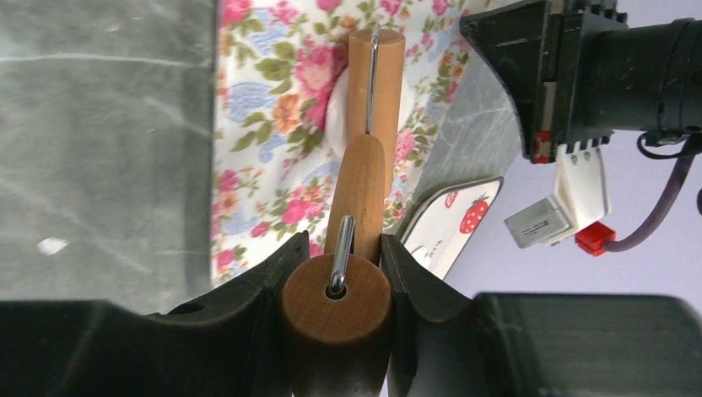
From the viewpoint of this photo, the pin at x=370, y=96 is 0.205 metres away.
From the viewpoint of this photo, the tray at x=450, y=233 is 0.600 metres away.
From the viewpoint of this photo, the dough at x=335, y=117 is 0.236 metres away.
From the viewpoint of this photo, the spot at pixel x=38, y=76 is 0.131 metres away.
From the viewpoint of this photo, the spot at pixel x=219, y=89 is 0.178 metres away.
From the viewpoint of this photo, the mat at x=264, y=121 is 0.208 metres away.
